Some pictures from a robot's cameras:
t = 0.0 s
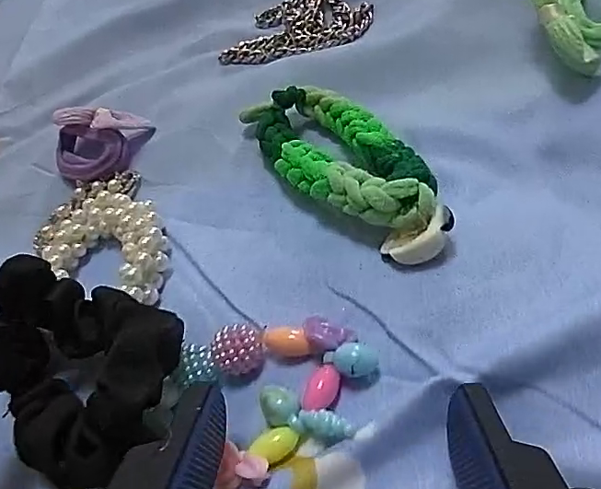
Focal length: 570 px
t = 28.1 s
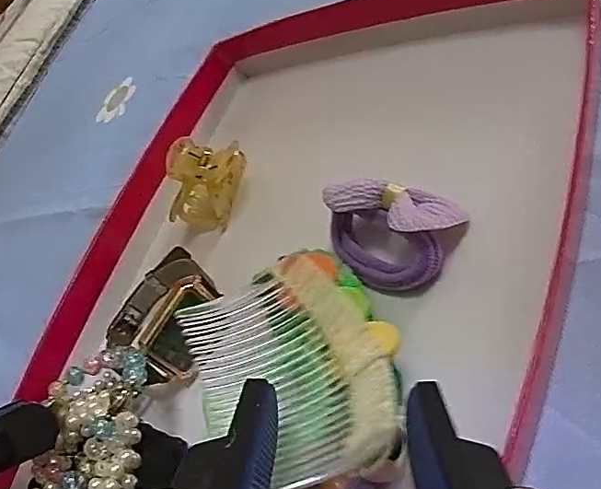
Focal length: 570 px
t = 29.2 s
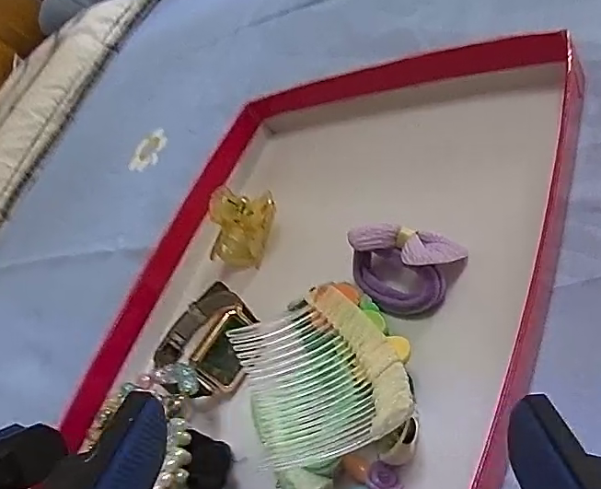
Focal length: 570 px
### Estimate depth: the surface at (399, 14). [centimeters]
35.9

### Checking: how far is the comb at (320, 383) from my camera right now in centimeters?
18.9

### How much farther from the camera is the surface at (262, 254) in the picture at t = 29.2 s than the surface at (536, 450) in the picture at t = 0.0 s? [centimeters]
20.6

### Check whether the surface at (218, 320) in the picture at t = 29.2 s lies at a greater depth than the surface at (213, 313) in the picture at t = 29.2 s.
No.

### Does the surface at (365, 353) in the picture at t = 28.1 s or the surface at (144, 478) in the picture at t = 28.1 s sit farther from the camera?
surface at (144, 478) in the picture at t = 28.1 s

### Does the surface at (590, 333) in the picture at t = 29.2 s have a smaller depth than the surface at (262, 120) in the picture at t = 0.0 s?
Yes.

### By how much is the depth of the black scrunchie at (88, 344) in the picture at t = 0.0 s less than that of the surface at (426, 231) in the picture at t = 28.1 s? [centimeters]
2.4

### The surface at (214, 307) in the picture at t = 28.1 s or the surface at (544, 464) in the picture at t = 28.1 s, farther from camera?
surface at (214, 307) in the picture at t = 28.1 s

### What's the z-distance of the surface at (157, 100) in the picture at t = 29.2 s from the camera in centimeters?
53.3

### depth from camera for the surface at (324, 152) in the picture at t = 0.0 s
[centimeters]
18.3

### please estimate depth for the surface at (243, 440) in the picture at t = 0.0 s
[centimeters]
13.5

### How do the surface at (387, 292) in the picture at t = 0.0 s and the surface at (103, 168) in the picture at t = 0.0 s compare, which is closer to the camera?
surface at (387, 292) in the picture at t = 0.0 s

